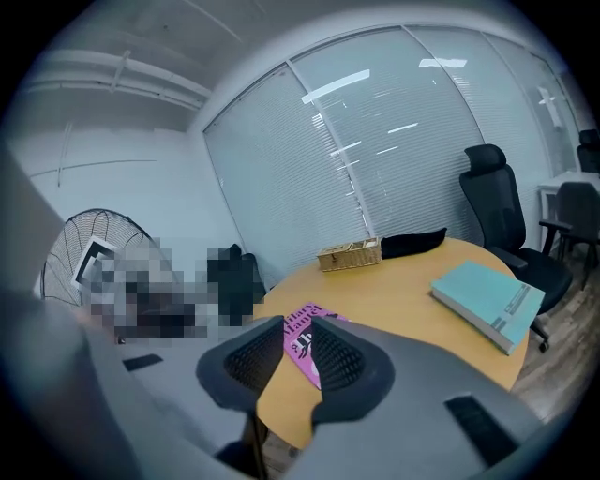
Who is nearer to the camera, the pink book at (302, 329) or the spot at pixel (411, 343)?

the spot at pixel (411, 343)

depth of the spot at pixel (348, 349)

about 6.5 cm

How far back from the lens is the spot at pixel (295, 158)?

about 90.4 cm

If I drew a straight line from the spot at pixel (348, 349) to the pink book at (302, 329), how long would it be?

about 32.9 cm

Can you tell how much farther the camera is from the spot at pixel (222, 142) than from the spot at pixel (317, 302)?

about 55.4 cm

